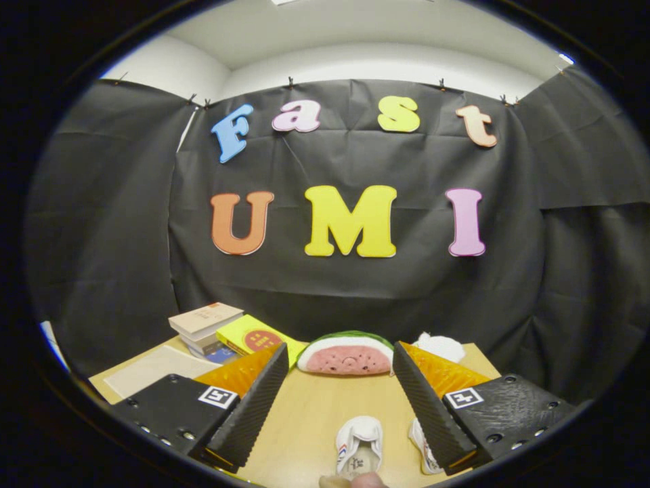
> how much deeper in the frame is the surface at (x=294, y=90) than the watermelon-slice plush @ (x=347, y=354)
Answer in mm. Number only.
332
> Does the gap between the lens and the yellow book @ (x=254, y=339) exceed 1000 mm?
no
> Depth estimate for the surface at (x=338, y=341), please. Answer in mm. Number only.
545
> Compute the depth difference, the surface at (x=193, y=188) minus the surface at (x=415, y=180). Answer in mm. Number only.
160
> How far back from the lens is the surface at (x=470, y=203)? Answer in mm. Number only.
732
